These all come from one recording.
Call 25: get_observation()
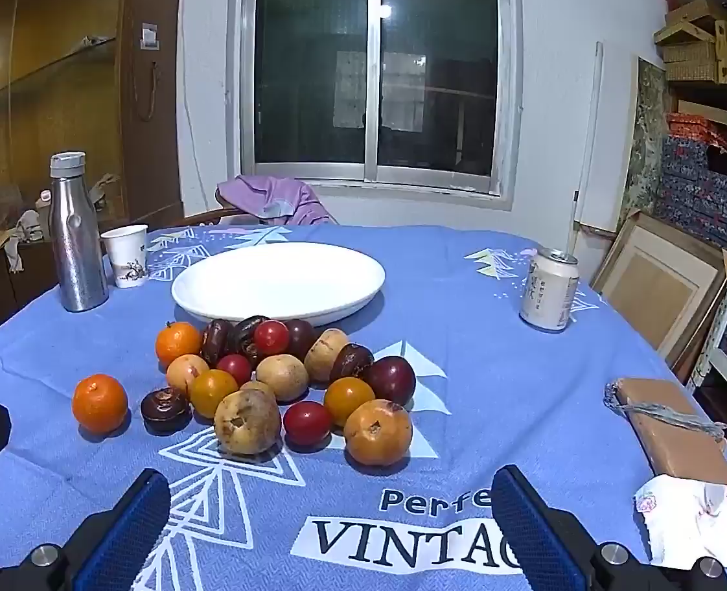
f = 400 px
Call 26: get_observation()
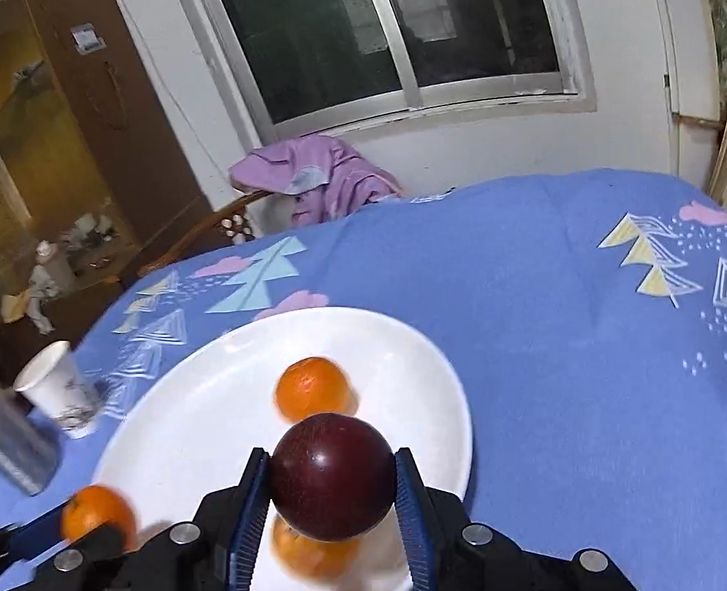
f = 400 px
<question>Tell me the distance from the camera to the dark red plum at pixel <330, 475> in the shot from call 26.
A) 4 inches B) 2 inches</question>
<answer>A</answer>
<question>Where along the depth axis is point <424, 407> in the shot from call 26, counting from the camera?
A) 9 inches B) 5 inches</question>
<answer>A</answer>
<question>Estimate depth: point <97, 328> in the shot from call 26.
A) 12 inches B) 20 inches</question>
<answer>B</answer>
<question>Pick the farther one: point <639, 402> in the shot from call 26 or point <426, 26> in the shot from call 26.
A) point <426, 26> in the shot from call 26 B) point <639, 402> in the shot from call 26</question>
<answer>A</answer>
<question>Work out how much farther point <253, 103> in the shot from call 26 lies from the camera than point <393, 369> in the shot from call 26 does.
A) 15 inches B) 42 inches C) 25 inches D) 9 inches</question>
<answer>B</answer>
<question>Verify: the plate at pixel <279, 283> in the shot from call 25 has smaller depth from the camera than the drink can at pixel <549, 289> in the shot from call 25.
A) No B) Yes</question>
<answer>A</answer>
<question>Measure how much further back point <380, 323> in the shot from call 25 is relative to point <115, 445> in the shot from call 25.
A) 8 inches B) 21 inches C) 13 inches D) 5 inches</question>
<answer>A</answer>
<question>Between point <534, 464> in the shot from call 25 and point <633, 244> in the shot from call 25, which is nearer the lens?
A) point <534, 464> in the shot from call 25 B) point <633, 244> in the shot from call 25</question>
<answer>A</answer>
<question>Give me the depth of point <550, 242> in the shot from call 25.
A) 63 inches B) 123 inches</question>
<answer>A</answer>
